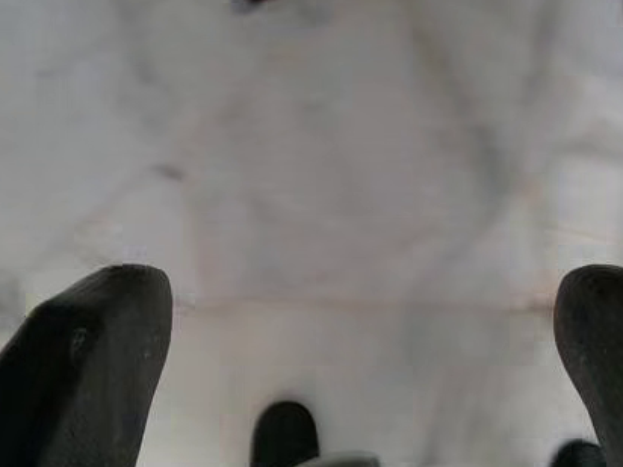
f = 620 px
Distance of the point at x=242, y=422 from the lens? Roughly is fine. Approximately 65 cm.
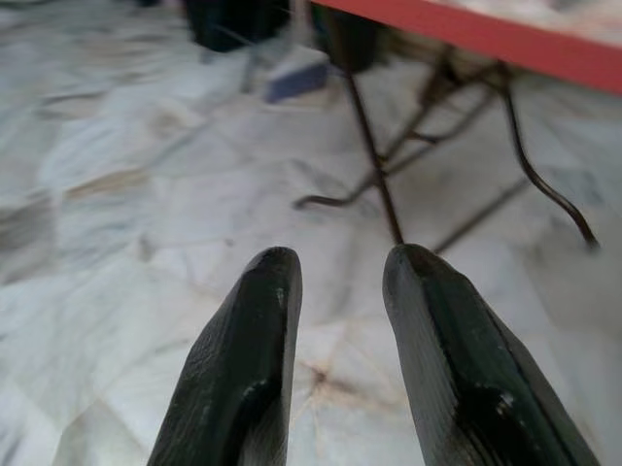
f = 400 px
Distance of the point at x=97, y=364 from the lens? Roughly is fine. Approximately 92 cm.
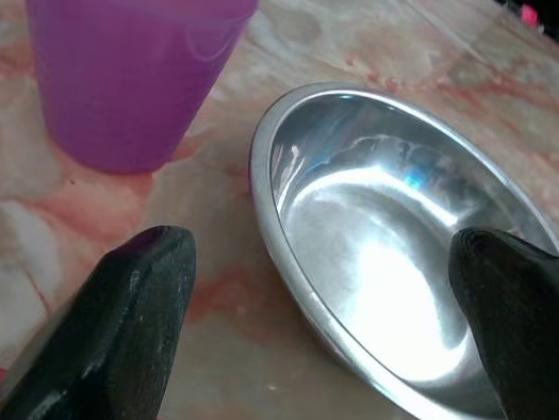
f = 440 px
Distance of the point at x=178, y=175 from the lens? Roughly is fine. Approximately 20 cm.
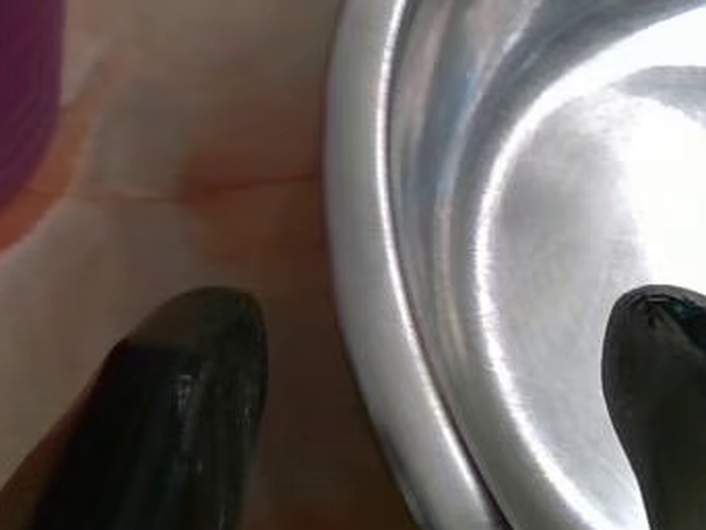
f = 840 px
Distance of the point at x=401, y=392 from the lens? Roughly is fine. Approximately 9 cm.
